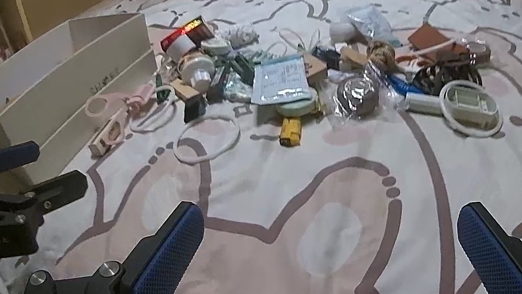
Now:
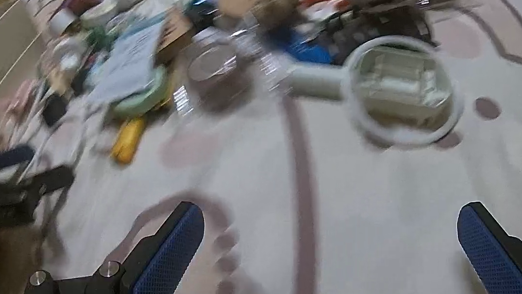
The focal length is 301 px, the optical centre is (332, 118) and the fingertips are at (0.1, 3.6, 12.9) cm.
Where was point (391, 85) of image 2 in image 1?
[465, 106]
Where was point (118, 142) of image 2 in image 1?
[284, 131]
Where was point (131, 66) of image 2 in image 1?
[290, 83]
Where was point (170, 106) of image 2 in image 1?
[322, 112]
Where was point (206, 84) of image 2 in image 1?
[359, 99]
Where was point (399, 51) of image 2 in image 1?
[466, 89]
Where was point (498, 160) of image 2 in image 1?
out of view
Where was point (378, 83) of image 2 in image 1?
[457, 104]
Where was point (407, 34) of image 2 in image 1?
[468, 79]
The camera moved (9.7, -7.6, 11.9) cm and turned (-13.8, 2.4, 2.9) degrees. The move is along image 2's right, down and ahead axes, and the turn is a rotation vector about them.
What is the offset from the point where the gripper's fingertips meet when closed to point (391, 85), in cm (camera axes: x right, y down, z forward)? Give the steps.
Same point in image 1: (465, 106)
Lens distortion: too large to triangulate
Depth ≈ 19.3 cm
Right of the camera = (x − centre x) × depth / focal length = (391 − 332) × 19.3 / 301 = 3.8 cm
Down from the camera = (y − centre y) × depth / focal length = (85 − 118) × 19.3 / 301 = -2.1 cm
From the fingertips = (right, down, depth) − fingertips = (3.8, -2.1, 19.3) − (0.1, 3.6, 12.9) = (3.7, -5.7, 6.4) cm
Is that point where the fingertips would close? no
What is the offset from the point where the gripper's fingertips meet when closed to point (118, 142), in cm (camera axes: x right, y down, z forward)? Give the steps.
Same point in image 1: (284, 131)
Lens distortion: too large to triangulate
Depth ≈ 18.3 cm
Right of the camera ≈ -16.1 cm
Down from the camera ≈ 1.8 cm
From the fingertips = (right, down, depth) − fingertips = (-16.1, 1.8, 18.3) − (0.1, 3.6, 12.9) = (-16.2, -1.8, 5.4) cm
Is that point where the fingertips would close? no
